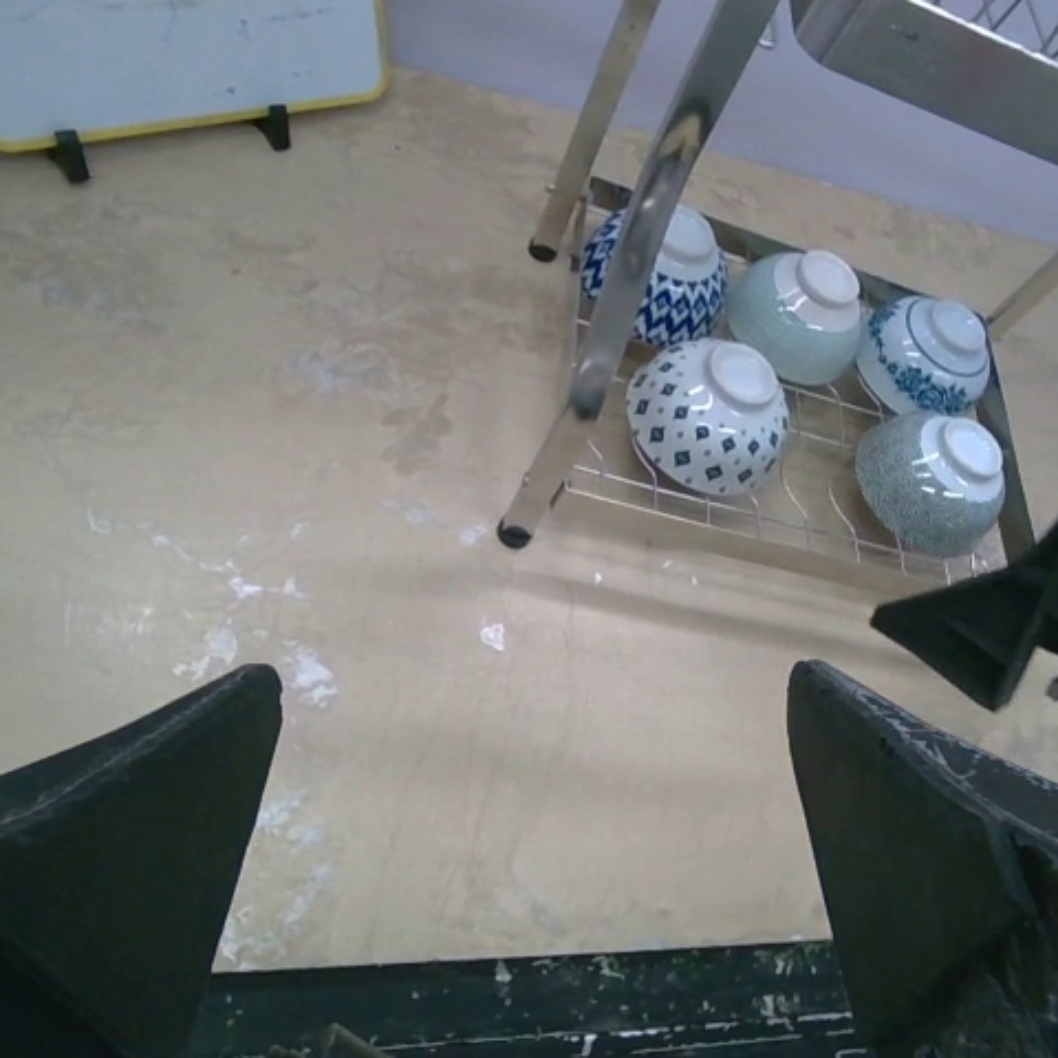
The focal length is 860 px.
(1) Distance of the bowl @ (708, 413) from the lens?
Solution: About 21.5 in from the camera.
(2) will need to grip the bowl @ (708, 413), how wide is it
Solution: About 4.1 in, judging by the image.
